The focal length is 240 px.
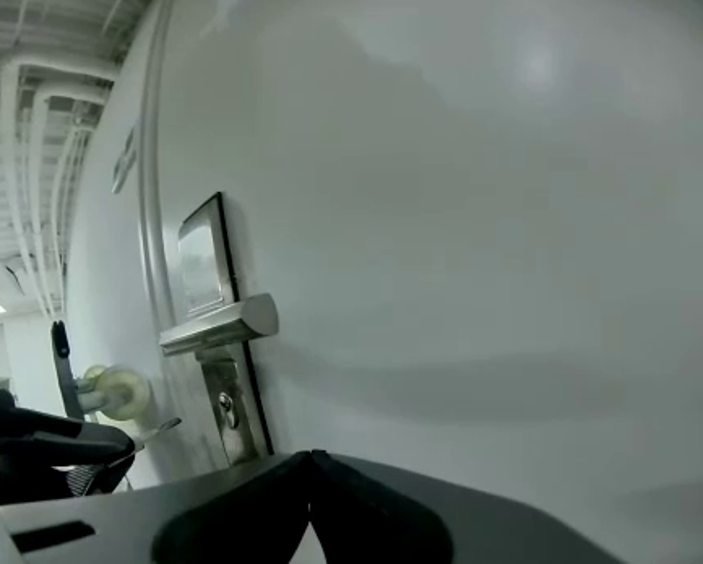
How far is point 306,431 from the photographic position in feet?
0.550

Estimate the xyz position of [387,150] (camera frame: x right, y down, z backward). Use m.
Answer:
(0.022, -0.077, -0.141)

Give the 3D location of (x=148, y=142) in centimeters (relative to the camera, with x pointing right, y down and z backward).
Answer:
(-32.2, -25.2, -31.2)

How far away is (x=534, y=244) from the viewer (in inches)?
4.30

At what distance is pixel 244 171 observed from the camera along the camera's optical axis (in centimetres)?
19.3

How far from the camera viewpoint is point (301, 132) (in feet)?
0.550

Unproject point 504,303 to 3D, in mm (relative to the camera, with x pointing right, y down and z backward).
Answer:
(76, 8, -115)

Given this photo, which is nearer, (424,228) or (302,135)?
(424,228)

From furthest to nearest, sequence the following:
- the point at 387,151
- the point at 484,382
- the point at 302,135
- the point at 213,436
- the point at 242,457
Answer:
1. the point at 213,436
2. the point at 242,457
3. the point at 302,135
4. the point at 387,151
5. the point at 484,382

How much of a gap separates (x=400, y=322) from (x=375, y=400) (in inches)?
2.08

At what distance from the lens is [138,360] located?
1.356 ft

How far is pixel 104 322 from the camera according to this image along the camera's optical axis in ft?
1.968

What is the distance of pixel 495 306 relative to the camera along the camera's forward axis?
11.7cm

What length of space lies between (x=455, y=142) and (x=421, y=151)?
0.062 ft

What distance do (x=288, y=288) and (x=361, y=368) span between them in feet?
0.251

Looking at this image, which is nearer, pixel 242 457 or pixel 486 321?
pixel 486 321

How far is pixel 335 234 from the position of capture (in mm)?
156

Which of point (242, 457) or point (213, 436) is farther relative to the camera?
point (213, 436)

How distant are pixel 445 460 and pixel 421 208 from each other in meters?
0.146

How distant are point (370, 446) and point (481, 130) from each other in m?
0.199

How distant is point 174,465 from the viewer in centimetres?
37.4

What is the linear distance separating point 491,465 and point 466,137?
180 millimetres

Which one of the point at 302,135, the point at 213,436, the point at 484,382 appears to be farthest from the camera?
the point at 213,436
